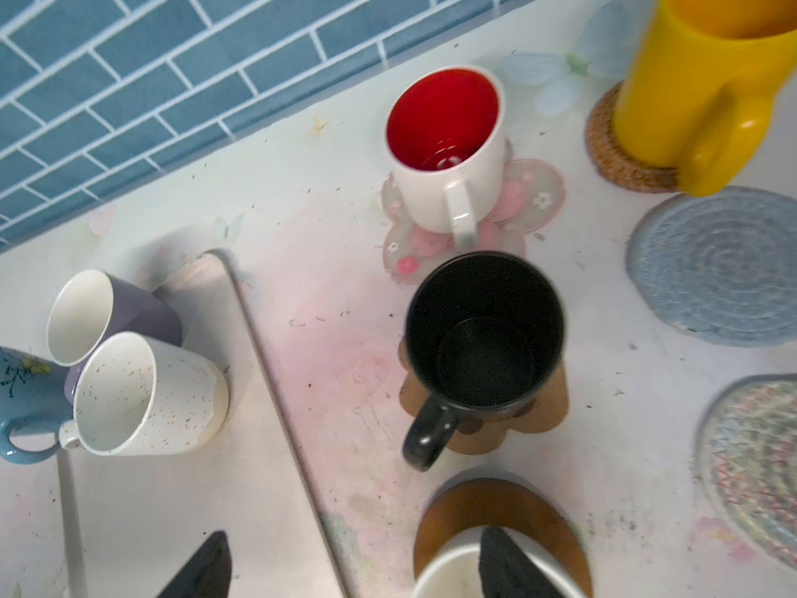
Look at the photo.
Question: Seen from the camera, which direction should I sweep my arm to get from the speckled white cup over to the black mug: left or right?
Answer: right

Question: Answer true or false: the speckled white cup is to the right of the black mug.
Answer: false

